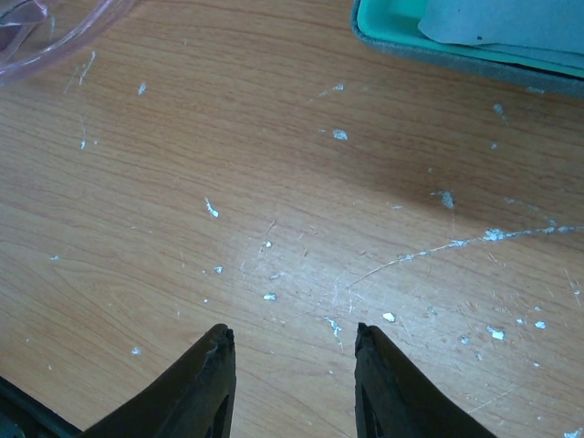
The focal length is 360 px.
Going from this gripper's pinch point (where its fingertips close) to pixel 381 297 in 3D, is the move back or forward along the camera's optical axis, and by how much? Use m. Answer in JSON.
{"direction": "forward", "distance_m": 0.058}

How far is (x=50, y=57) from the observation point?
0.640 ft

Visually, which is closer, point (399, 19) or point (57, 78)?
point (399, 19)

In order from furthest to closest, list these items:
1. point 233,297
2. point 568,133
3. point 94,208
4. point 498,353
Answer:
point 94,208 > point 233,297 > point 498,353 > point 568,133

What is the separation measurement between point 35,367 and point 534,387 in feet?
1.060

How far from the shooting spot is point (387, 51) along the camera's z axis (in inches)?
4.91

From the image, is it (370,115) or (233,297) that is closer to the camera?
(370,115)

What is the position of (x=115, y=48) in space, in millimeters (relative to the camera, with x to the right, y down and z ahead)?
(-88, -84, 177)

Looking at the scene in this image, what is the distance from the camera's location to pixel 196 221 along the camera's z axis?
0.182m

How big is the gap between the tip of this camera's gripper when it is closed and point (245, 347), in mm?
102

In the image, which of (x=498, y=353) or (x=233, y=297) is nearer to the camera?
(x=498, y=353)

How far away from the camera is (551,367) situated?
134mm

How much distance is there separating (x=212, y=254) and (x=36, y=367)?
202 millimetres

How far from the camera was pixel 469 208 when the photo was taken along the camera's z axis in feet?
0.435

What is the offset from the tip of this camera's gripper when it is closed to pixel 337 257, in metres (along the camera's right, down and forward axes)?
(0.018, -0.015, 0.061)

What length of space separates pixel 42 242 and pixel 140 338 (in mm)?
94

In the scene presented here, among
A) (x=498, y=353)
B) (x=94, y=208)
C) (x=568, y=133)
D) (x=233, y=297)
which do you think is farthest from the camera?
(x=94, y=208)

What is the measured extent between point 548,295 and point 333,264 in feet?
0.267

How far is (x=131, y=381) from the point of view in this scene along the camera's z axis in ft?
0.753

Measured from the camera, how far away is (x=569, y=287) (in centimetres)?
12.6

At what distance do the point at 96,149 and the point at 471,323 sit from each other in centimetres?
20.5

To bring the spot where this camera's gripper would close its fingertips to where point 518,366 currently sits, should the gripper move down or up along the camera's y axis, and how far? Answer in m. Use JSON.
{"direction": "down", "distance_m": 0.026}

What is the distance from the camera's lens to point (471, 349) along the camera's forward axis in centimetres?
14.4

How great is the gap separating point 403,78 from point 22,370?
34.0 cm

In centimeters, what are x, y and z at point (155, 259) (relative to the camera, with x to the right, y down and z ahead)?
(-7.6, 2.4, 19.8)

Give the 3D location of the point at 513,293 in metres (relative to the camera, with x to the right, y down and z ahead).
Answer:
(0.083, 0.029, 0.133)

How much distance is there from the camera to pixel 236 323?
0.186 metres
